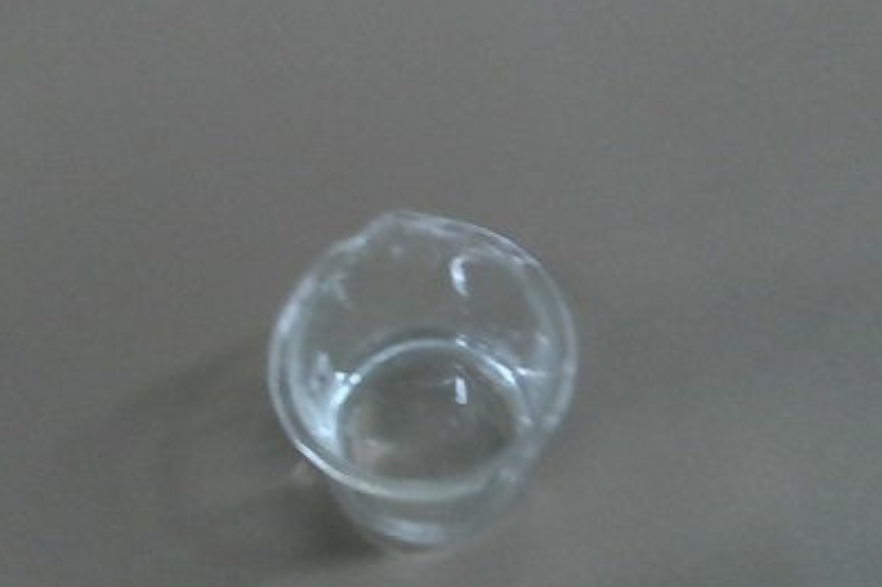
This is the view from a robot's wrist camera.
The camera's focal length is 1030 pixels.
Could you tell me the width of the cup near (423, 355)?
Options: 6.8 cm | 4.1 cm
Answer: 6.8 cm
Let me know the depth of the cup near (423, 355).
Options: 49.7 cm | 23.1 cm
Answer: 23.1 cm
